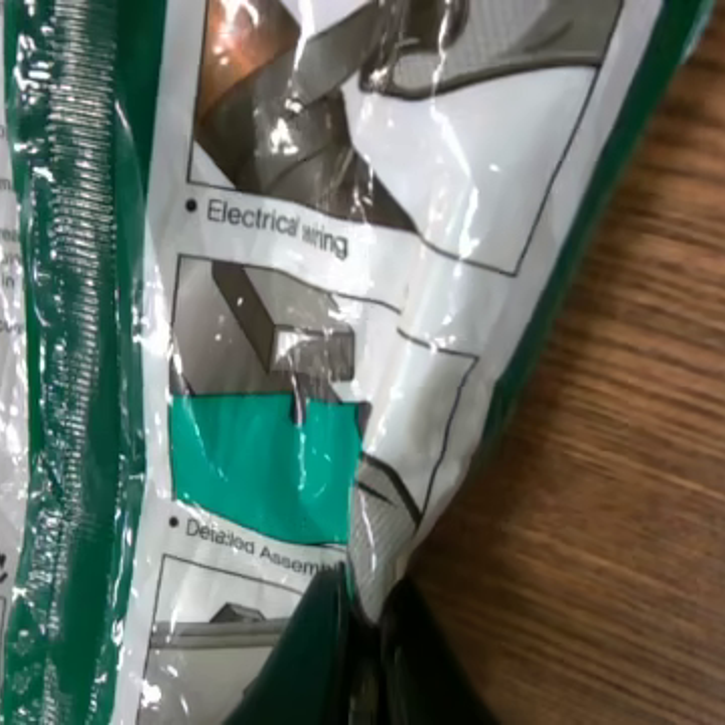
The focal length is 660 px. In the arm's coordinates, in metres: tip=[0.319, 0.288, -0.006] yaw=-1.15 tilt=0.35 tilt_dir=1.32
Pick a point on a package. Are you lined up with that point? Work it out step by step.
Package: at (55, 502)
Spot straight below the gripper: (373, 579)
Offset right in the image ≈ -0.060 m
Offset up in the image ≈ 0.005 m
Image right, in the arm's axes = (cos(yaw), sin(yaw)) = (cos(-1.15), sin(-1.15)) = (0.408, -0.913)
Image up, in the arm's axes = (-sin(yaw), cos(yaw)) = (0.913, 0.408)
Move = offset right · image right + offset up · image up = -0.060 · (0.408, -0.913) + 0.005 · (0.913, 0.408) = (-0.020, 0.057) m
Target = tip + move = (0.319, 0.288) + (-0.020, 0.057) = (0.299, 0.345) m
Length of the move = √((-0.020)² + 0.057²) = 0.060 m
Lined up (within 0.02 m)? 0.060 ≥ 0.02, so no
